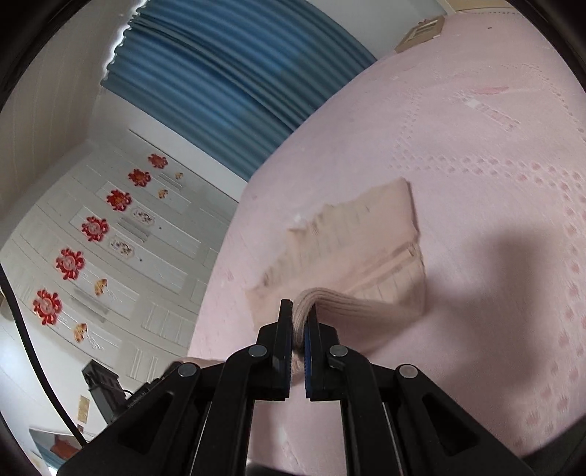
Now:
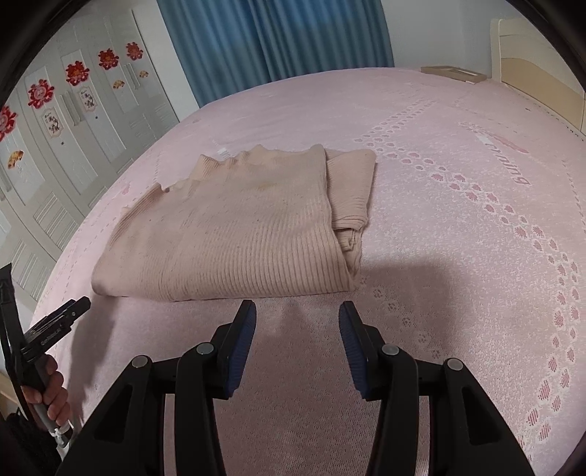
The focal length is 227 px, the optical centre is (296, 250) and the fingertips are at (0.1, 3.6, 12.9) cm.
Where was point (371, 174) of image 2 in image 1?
[408, 195]
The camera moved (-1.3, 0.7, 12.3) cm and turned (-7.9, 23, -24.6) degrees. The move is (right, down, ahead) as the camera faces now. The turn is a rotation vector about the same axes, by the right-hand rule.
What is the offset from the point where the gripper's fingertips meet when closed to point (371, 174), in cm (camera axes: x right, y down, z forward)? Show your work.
Same point in image 1: (408, 195)
Lens distortion: too large to triangulate
Depth: about 23.1 cm
Right of the camera: about 8.2 cm
Down from the camera: about -8.3 cm
Offset = (right, down, depth) - fingertips = (8.2, -8.3, 23.1) - (0.1, 3.6, 12.9) = (8.1, -11.9, 10.2) cm
Is that point where the fingertips would close? no
